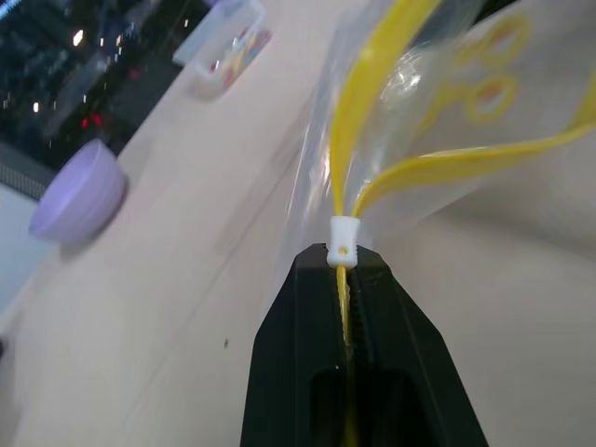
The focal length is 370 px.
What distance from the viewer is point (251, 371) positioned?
6.0 cm

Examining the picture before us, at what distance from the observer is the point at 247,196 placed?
0.28 metres

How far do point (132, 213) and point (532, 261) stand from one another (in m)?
0.39

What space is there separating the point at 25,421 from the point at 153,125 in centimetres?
39.0

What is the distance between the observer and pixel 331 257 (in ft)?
0.26

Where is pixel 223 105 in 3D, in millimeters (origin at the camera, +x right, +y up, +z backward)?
(-81, 134, -401)

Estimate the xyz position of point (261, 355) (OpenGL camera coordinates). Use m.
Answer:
(-0.006, -0.022, -0.062)

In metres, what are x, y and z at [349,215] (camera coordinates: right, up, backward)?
(0.013, 0.003, -0.095)

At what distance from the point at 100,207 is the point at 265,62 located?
0.786 feet

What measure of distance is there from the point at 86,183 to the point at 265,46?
24.8 cm

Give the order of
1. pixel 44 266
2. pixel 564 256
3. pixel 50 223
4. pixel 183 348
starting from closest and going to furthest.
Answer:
pixel 564 256 < pixel 183 348 < pixel 50 223 < pixel 44 266

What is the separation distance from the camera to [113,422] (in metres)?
0.26

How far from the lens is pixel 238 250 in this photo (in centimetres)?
25.6

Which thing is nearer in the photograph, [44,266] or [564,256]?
[564,256]

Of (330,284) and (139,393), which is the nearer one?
(330,284)

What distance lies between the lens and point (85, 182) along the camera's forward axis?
38.6 centimetres

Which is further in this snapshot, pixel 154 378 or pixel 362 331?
pixel 154 378

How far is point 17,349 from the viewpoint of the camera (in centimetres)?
42.8

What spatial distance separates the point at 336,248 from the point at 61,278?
18.85 inches

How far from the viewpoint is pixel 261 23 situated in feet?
1.45

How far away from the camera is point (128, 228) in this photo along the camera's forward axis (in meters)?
0.40

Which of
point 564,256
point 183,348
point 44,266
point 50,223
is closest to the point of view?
point 564,256

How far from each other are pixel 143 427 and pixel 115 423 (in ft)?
0.12
